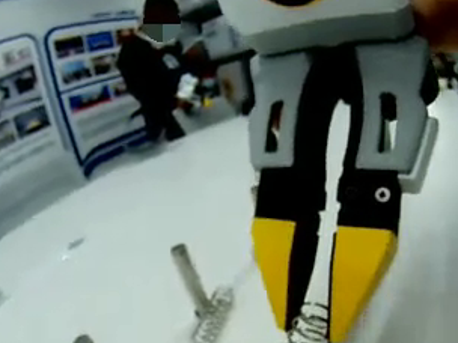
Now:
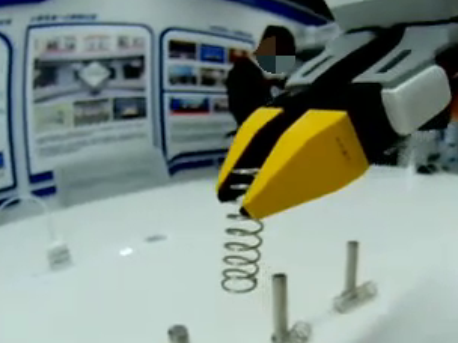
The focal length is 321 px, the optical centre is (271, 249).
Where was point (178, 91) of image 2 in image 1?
[75, 88]
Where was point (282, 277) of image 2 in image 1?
[182, 249]
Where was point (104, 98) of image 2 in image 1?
[5, 120]
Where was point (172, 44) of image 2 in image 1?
[58, 44]
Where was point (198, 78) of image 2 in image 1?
[91, 70]
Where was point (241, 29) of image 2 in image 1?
[123, 8]
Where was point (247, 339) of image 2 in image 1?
[173, 321]
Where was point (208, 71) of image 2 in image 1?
[99, 59]
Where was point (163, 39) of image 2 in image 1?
[48, 42]
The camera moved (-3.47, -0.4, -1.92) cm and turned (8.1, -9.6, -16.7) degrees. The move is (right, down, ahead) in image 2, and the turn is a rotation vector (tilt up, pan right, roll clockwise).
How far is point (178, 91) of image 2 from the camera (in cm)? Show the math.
Same point in image 1: (75, 88)
Lens distortion: too large to triangulate
Depth by eye ≈ 213.6 cm
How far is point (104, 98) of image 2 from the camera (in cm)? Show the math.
Same point in image 1: (5, 120)
Lens distortion: too large to triangulate
Depth by eye ≈ 175.6 cm
